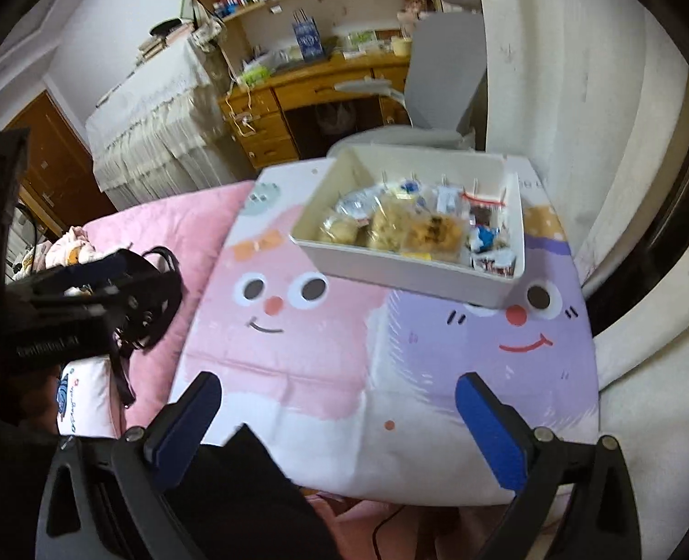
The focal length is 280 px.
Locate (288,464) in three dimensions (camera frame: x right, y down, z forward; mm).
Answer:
(-71, 236, 298)

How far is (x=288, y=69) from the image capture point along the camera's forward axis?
1.147 metres

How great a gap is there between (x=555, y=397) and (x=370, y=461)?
0.825 feet

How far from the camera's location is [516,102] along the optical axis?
16.46 inches

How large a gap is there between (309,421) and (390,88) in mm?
1170

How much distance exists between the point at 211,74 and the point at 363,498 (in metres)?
1.852

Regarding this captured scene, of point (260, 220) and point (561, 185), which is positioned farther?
point (260, 220)

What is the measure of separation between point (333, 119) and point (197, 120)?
0.810m

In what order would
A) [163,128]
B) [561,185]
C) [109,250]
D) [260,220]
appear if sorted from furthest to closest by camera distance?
1. [163,128]
2. [109,250]
3. [260,220]
4. [561,185]

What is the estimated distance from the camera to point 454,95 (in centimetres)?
62.6

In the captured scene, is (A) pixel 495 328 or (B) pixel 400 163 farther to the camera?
(B) pixel 400 163

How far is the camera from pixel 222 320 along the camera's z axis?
17.57 inches

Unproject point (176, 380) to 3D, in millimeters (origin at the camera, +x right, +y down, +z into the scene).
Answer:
(-293, 173, 402)

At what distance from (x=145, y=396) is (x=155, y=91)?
5.657 ft

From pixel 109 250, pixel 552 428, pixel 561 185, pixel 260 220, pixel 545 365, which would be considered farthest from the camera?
pixel 109 250

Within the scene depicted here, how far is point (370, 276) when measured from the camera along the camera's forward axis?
15.56 inches

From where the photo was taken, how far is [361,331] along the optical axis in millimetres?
378

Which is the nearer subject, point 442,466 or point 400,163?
point 442,466

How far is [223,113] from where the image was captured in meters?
1.265

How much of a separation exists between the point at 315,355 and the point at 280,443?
132mm

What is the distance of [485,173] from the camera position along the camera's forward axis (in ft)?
1.383

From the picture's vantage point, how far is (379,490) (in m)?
0.258

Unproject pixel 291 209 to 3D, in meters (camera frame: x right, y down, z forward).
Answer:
(-0.109, -0.147, 0.560)
